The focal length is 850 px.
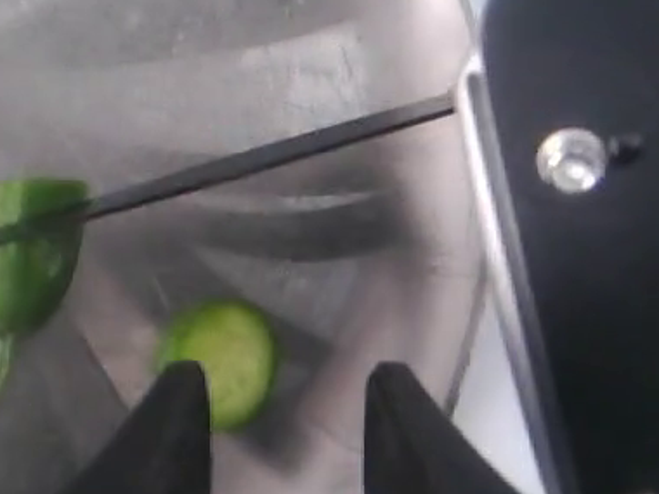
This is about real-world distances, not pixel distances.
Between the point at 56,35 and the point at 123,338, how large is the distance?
68mm

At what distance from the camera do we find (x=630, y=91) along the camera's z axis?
0.269 ft

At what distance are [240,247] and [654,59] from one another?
117 mm

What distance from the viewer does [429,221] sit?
211mm

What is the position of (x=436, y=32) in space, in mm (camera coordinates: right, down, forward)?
(29, -59, 232)

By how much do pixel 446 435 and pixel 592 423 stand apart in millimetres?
16

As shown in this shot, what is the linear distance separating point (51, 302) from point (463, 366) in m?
0.095

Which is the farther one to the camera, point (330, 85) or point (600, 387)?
point (330, 85)

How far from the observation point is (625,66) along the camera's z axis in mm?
82

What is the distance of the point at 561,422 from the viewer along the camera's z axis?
89 mm

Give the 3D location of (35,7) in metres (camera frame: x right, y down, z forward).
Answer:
(-0.064, -0.052, 0.181)

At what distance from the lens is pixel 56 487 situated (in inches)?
6.14

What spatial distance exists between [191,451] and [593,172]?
52mm

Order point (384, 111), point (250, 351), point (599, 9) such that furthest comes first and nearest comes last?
point (384, 111) → point (250, 351) → point (599, 9)

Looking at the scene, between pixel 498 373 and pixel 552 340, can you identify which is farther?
pixel 498 373

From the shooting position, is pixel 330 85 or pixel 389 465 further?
pixel 330 85

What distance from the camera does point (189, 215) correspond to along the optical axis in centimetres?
18.3

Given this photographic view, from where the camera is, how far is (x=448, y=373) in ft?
0.655

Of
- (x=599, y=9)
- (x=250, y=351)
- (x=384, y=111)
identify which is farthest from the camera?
(x=384, y=111)

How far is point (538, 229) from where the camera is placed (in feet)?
0.280

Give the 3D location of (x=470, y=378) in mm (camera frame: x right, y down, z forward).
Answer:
(33, 30, 203)

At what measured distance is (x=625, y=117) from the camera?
8.2 centimetres

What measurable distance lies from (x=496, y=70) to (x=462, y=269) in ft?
0.425
